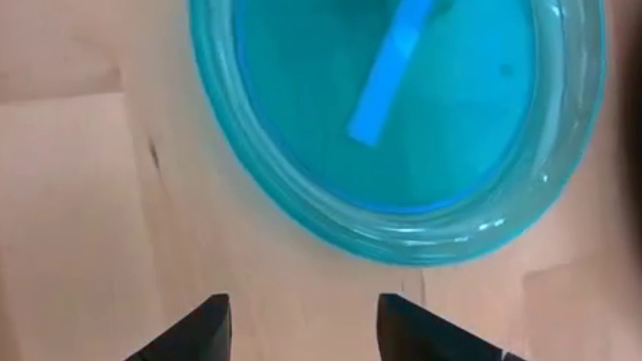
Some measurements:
In the pointing direction, the distance still to close between the jaws and the cyan plate at column 393, row 99 is 8.3 cm.
The sideways correction needed to align the end effector with the cyan plate at column 393, row 99 is 3.6 cm to the right.
To line the gripper up with the cyan plate at column 393, row 99 in its own frame, it must move 4.0 cm up.
